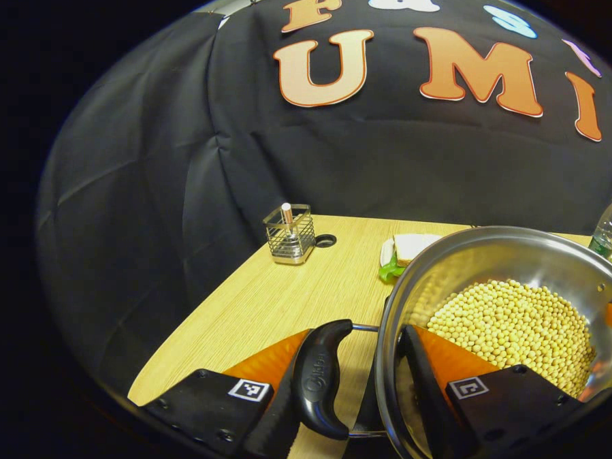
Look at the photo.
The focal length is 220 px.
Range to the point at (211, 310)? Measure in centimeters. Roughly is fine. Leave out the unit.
33
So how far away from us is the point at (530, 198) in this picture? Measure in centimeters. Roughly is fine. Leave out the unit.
34
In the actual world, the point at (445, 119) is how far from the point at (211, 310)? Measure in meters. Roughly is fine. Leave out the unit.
0.66
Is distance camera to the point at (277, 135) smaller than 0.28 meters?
No
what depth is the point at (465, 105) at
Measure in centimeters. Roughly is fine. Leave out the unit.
32
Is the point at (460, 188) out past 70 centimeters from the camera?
No
